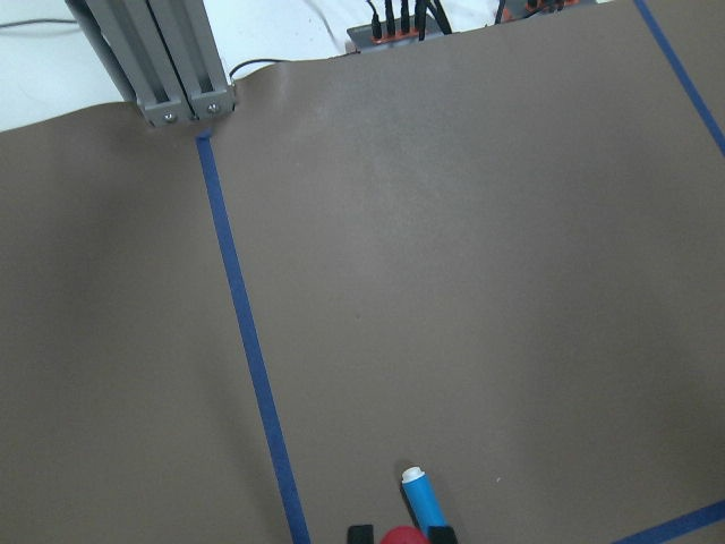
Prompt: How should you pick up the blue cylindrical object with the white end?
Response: Line your fingers up across its narrow width and close them gently around its middle.

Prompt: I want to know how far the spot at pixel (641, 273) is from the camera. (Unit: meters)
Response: 0.382 meters, roughly.

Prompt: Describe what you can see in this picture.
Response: A brown surface marked with strips of blue tape has a blue, white-ended cylinder and a round red object near the gripper's dark fingertips, with a grey metal post and black cables at the far edge.

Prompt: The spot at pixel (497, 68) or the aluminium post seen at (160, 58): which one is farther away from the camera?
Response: Farther: the spot at pixel (497, 68)

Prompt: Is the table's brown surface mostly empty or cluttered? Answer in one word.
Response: Empty

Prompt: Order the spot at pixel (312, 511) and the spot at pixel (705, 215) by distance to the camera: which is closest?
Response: The spot at pixel (312, 511) is nearer.

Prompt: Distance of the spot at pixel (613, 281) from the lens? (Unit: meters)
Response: Estimated at 0.379 meters.

